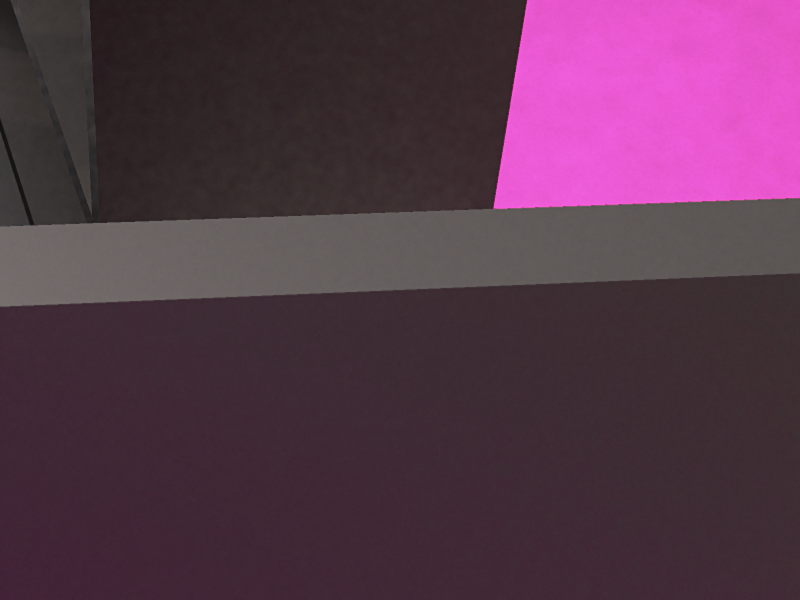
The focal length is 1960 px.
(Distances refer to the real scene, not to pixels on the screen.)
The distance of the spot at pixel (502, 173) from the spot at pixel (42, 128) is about 52 inches.
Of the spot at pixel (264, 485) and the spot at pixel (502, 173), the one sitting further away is the spot at pixel (502, 173).
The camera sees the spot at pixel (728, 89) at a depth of 96 inches.
